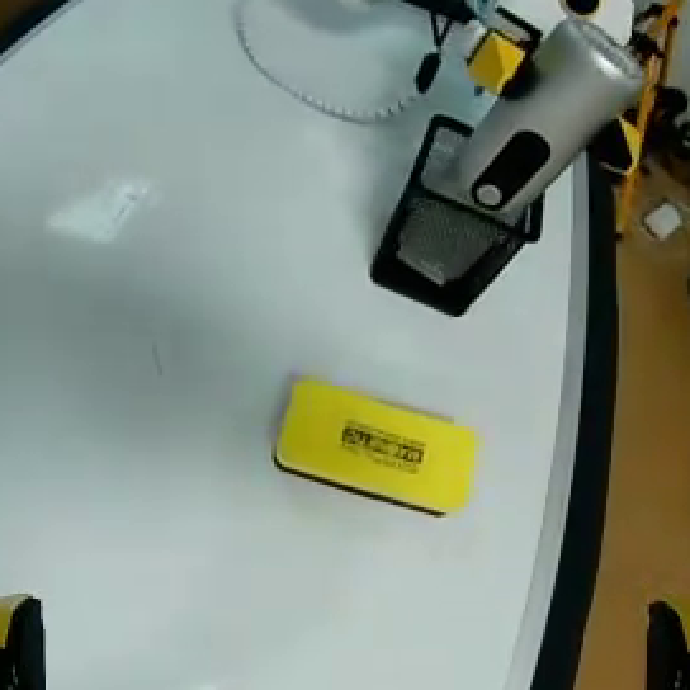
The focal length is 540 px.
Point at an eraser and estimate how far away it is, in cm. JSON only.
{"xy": [376, 450], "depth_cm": 28.4}
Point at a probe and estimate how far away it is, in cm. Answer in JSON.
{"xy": [533, 138], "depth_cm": 22.5}
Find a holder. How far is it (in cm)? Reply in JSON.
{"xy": [440, 242], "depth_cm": 30.7}
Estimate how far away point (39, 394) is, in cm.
27.7
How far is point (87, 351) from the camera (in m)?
0.294
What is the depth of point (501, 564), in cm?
30.0
